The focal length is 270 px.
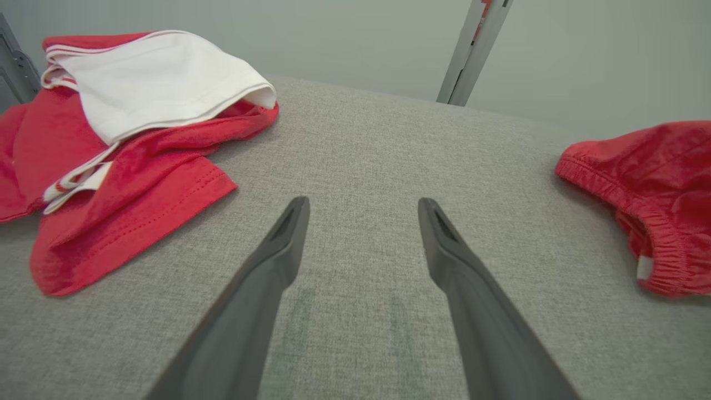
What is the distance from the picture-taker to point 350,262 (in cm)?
15.7

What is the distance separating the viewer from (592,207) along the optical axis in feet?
0.741

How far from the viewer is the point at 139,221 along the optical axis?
5.65 inches

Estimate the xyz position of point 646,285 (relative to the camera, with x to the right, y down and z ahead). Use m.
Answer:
(0.191, 0.063, 0.168)

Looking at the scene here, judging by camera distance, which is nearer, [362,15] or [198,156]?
[198,156]

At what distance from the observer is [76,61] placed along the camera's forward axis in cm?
18.1

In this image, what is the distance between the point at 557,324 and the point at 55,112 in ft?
1.109

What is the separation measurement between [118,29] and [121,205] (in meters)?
0.650

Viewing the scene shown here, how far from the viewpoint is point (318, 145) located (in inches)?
9.08

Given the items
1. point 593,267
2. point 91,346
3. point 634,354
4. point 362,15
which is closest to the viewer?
point 91,346

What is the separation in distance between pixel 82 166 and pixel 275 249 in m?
0.149

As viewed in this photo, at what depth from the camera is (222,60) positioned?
0.656ft

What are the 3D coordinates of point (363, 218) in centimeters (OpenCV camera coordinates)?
(0.5, 1.8, 18.1)

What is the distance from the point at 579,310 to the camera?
156mm

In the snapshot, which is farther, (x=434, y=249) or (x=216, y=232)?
(x=216, y=232)

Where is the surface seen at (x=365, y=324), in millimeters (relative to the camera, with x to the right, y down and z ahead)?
(5, 67, 135)

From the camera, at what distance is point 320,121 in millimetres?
262

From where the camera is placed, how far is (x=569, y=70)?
0.598 m

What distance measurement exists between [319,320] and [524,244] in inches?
5.77

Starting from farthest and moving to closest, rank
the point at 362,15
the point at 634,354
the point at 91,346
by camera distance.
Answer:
1. the point at 362,15
2. the point at 634,354
3. the point at 91,346

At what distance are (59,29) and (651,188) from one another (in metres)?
0.979

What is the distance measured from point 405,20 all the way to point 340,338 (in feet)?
1.946

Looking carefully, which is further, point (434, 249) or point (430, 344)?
point (430, 344)
